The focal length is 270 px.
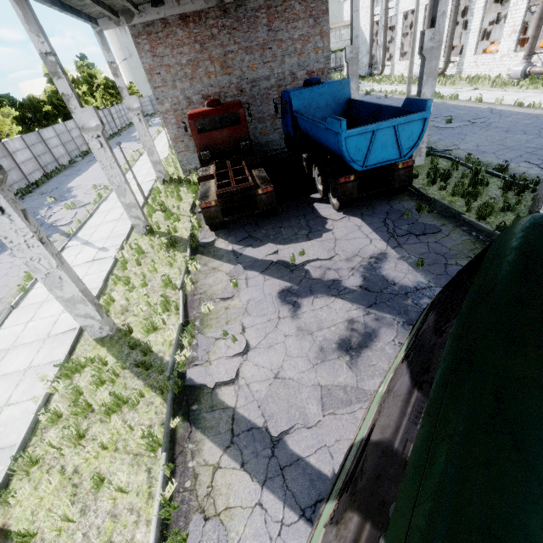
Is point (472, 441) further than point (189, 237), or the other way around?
point (189, 237)

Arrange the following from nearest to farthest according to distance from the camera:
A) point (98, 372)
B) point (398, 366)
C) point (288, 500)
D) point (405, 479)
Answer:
1. point (405, 479)
2. point (398, 366)
3. point (288, 500)
4. point (98, 372)

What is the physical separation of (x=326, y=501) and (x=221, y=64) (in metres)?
19.2

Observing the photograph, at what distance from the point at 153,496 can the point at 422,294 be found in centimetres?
660

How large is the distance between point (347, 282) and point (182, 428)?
5.03 meters

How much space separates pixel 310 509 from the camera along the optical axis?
3803 mm

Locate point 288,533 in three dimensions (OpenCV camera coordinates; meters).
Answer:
(0.23, 3.52, 3.65)

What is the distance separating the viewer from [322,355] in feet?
18.7

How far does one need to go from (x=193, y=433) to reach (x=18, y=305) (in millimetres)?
8670

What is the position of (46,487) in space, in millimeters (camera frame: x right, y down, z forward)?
(-3847, 3688, 4637)

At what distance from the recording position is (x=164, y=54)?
48.0ft

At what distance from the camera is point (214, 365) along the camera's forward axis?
597 centimetres

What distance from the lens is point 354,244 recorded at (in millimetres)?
8586

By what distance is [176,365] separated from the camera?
6160 millimetres

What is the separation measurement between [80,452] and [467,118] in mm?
23591

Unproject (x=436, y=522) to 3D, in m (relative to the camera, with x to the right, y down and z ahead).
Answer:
(0.59, 0.90, 0.97)

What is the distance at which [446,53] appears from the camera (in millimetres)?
29094

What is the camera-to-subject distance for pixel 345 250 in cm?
842

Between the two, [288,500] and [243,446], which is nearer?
[288,500]

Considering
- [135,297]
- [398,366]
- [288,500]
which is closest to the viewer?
[398,366]

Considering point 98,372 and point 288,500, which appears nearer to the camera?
point 288,500

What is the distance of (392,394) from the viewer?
7.80 feet

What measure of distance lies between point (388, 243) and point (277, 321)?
4.33m
